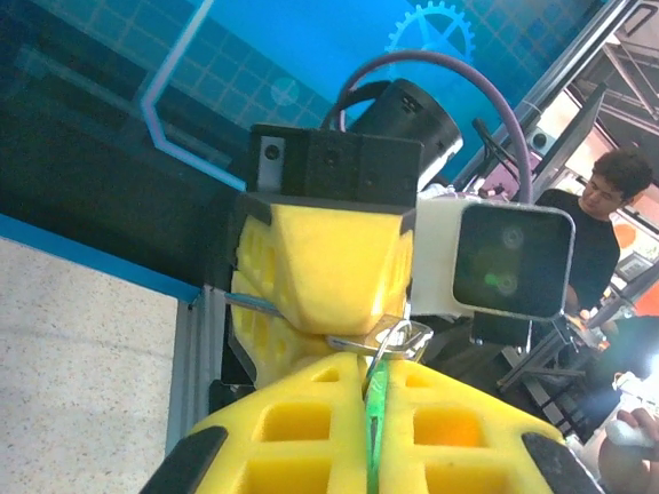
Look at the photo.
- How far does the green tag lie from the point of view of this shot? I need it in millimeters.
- 77 millimeters
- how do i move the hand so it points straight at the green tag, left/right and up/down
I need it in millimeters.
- 1 millimeter to the right / 13 millimeters up
